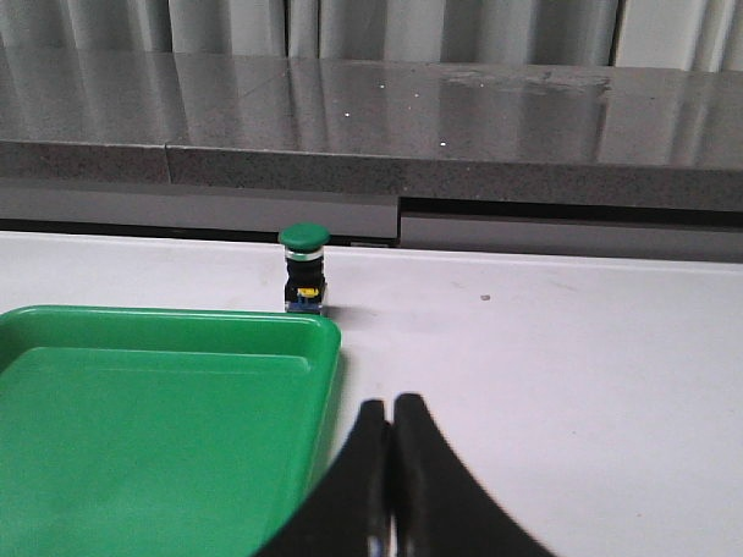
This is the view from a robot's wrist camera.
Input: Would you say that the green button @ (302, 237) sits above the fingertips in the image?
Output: Yep.
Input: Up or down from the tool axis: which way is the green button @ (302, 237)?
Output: It's down in the gripper's frame.
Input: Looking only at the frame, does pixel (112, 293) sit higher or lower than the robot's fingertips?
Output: In the frame, pixel (112, 293) appears higher than the robot's fingertips.
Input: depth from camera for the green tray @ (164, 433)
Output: Approximately 14.6 inches.
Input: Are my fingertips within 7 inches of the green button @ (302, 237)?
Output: Nope
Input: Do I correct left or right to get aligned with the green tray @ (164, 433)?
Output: I'd say left.
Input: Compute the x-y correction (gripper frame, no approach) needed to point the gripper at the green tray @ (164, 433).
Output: You'd move 5.5 inches left and 5.8 inches down.
